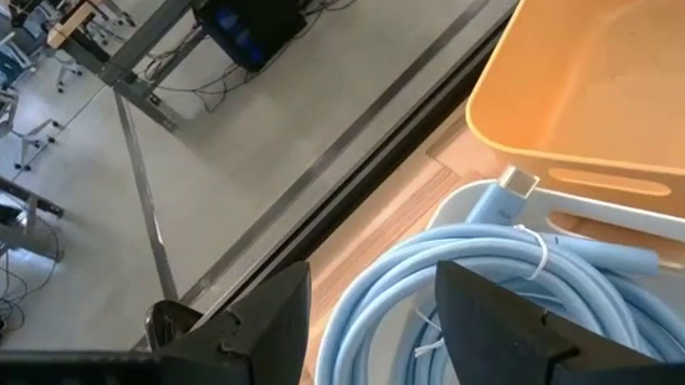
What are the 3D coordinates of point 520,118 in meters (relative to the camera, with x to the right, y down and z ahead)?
(0.112, -0.046, 0.257)

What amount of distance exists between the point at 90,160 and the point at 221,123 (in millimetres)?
1623

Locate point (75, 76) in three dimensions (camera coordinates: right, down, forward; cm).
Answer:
(-271.7, -118.0, 402.9)

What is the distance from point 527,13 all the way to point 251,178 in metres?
1.884

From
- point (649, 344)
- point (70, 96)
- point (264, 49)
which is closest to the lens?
point (649, 344)

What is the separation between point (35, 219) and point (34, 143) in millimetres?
1489

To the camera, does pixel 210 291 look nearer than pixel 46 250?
Yes

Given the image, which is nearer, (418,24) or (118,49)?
(418,24)

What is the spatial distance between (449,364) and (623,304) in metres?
0.079

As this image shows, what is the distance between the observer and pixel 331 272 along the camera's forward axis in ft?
1.038

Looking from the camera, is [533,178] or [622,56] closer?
[533,178]

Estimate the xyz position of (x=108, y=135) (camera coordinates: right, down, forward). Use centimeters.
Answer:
(-199.7, -48.2, 338.7)

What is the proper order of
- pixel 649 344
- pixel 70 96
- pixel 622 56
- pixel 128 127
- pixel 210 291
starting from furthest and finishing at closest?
pixel 70 96
pixel 128 127
pixel 210 291
pixel 622 56
pixel 649 344

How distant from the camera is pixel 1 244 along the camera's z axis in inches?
105.13

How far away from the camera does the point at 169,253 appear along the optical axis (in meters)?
2.056

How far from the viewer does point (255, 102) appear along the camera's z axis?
2.407 meters

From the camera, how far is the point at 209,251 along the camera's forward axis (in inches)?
74.81

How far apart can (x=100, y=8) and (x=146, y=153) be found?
96.7 centimetres

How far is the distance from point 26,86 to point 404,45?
13.337 feet

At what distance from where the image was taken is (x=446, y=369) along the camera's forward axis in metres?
0.189

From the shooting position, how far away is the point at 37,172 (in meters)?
3.830

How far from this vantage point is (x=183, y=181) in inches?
93.00

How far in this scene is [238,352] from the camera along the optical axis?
59 millimetres
